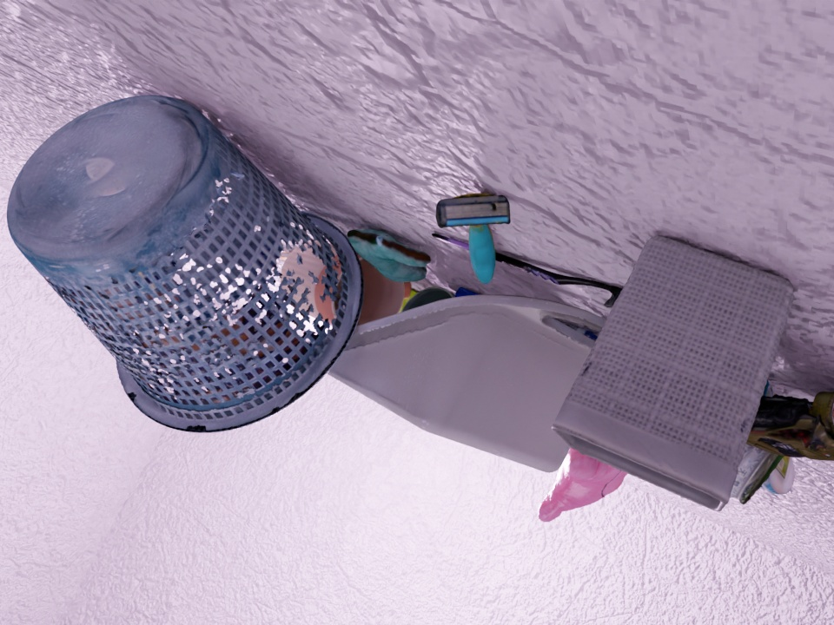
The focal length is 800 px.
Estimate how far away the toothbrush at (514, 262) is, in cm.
56.3
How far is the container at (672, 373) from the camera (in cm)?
41.7
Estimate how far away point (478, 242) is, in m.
0.505
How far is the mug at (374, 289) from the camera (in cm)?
82.0
